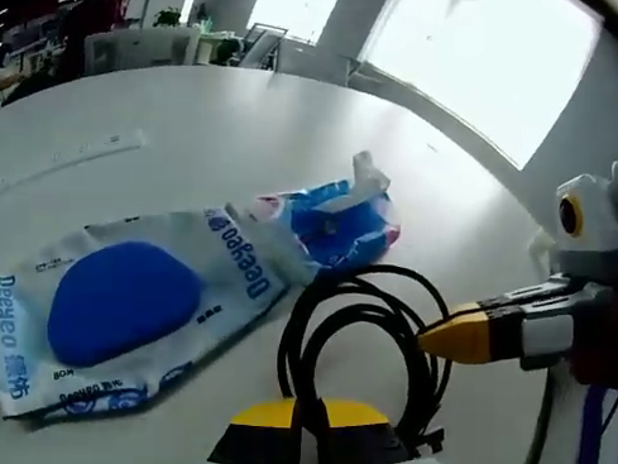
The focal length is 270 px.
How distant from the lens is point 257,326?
0.547 feet

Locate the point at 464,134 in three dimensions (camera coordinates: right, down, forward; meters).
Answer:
(1.187, -0.810, 1.751)

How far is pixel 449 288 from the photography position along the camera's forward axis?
25.1 cm

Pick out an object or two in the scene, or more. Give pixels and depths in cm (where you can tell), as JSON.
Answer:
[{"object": "blue tissue pack", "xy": [335, 223], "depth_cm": 23.6}, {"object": "long white strip", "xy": [57, 166]}, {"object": "white table", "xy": [247, 128], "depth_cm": 36.2}, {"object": "coiled black cable", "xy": [325, 290]}]

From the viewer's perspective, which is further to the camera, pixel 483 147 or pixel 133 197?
pixel 483 147

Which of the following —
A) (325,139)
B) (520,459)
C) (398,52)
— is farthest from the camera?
(398,52)

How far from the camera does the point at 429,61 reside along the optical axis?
1809mm

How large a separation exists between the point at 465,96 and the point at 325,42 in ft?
5.388

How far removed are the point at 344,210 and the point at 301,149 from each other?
0.511 ft

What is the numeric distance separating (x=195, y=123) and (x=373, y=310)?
1.141ft

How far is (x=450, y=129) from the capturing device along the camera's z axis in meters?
1.836

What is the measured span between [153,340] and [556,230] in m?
2.138

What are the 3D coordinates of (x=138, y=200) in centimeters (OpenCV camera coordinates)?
(-16.1, -3.5, 21.6)

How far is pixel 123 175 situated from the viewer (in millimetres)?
235

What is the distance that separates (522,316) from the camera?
87 millimetres

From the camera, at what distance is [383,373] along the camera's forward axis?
163mm

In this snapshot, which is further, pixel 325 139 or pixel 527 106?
pixel 527 106

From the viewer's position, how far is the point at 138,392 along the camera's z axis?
10.8cm
